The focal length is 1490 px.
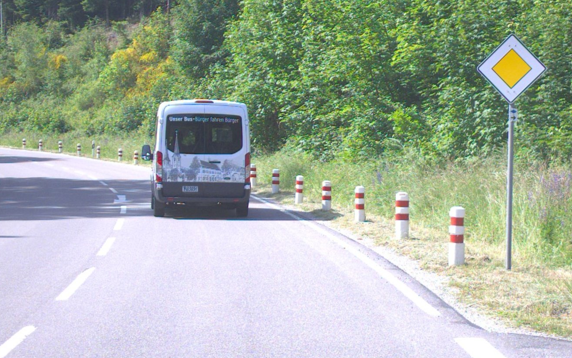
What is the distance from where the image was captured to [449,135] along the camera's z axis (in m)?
38.4

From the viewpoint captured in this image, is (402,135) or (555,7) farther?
(402,135)

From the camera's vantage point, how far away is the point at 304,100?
51.8 meters

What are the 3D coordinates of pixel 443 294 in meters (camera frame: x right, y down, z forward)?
(1.59, 1.17, 15.16)

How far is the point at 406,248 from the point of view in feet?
71.6

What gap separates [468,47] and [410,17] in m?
8.63

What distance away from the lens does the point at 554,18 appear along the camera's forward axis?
3388cm

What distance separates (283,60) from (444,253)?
3796cm

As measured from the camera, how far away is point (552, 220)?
2080 cm

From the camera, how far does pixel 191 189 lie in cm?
3005

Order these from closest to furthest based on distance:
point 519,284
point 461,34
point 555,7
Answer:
1. point 519,284
2. point 555,7
3. point 461,34

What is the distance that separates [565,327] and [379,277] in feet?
16.8

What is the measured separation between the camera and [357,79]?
51.0 m

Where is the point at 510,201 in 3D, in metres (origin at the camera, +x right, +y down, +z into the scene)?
(3.80, 0.38, 25.18)

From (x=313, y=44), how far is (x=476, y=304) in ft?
141

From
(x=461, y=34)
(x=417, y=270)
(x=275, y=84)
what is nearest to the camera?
(x=417, y=270)

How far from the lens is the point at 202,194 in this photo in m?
30.2

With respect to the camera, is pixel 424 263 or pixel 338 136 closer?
pixel 424 263

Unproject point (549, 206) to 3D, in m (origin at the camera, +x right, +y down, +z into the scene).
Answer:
(3.95, 0.40, 22.35)

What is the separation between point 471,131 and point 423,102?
371 inches

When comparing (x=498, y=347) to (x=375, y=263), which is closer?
(x=498, y=347)

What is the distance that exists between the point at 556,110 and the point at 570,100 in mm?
654

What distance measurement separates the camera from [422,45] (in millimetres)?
38067
